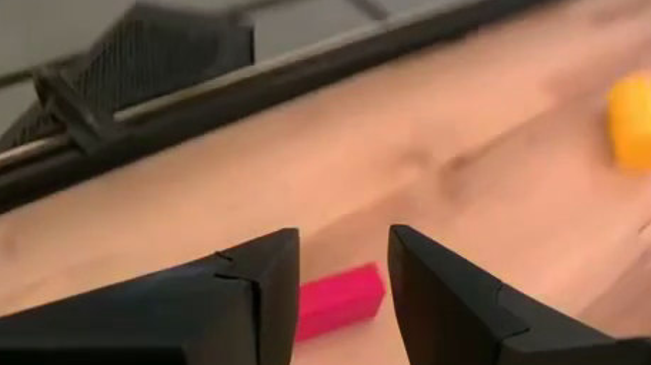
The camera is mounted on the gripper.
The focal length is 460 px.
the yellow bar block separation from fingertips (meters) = 0.255
